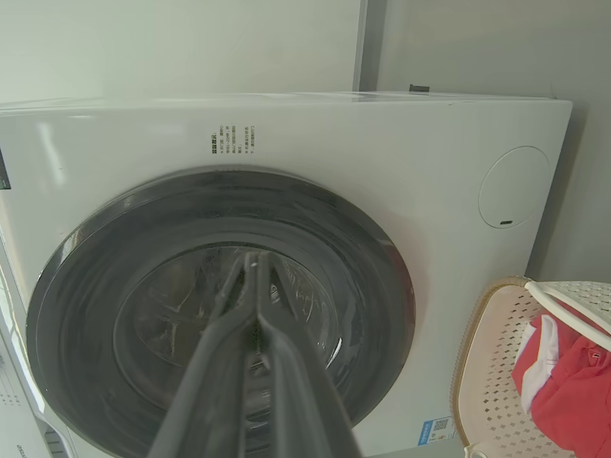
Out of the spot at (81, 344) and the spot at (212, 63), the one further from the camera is the spot at (212, 63).
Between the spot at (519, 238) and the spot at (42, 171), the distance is 588 mm.
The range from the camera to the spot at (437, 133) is 432 mm.
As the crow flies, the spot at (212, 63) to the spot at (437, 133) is 632 mm.
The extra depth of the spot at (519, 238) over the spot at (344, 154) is 87 mm.
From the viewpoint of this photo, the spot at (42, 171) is 350 mm away.
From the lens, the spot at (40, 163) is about 347 mm away.
